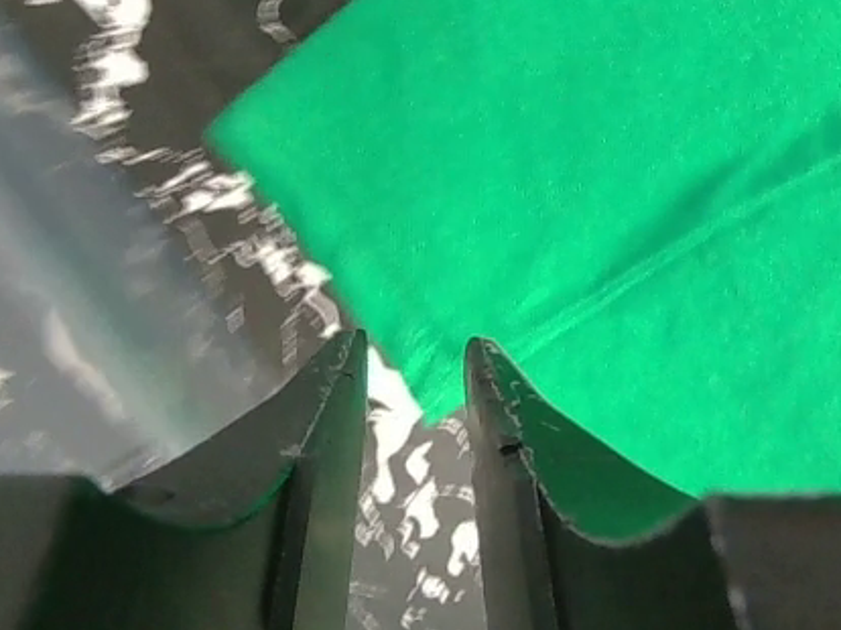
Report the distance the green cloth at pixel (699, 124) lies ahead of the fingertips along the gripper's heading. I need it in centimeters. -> Still 8.5 centimeters.
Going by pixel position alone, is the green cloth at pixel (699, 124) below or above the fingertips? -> The green cloth at pixel (699, 124) appears above the fingertips in the 2D image.
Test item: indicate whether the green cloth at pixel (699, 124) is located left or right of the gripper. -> That's right.
